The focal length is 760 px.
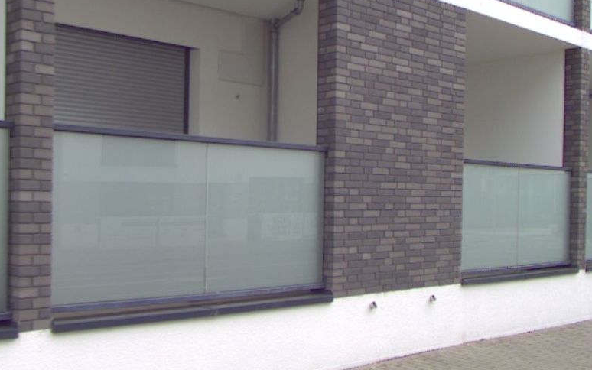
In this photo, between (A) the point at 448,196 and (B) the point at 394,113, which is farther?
(A) the point at 448,196

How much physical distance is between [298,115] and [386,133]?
1.41 m

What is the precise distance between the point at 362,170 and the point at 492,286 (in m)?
2.49

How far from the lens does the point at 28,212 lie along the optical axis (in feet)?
14.5

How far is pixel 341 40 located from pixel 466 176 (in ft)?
7.15

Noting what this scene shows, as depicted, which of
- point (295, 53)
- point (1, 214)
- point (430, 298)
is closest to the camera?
point (1, 214)

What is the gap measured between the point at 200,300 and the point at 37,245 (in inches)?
57.7

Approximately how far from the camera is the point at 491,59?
35.3 feet

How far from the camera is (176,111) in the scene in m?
7.62

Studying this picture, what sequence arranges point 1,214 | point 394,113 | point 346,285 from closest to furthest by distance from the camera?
1. point 1,214
2. point 346,285
3. point 394,113

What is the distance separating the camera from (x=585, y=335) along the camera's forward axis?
8.60 m

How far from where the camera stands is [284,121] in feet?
26.8

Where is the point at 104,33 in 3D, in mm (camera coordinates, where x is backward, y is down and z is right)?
(-7003, -1371, -1802)

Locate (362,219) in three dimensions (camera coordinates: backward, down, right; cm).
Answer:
(-671, 29, 56)

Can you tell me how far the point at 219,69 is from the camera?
308 inches

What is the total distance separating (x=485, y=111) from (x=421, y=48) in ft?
12.3

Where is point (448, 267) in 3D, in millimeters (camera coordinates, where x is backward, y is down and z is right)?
(-7651, 785, 1472)

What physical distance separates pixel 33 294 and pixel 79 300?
1.28 feet

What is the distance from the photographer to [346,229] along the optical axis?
6.54 metres

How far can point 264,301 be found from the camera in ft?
19.1

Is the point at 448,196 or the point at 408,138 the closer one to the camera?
the point at 408,138

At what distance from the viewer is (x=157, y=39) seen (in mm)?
7451

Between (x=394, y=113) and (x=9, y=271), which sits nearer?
(x=9, y=271)
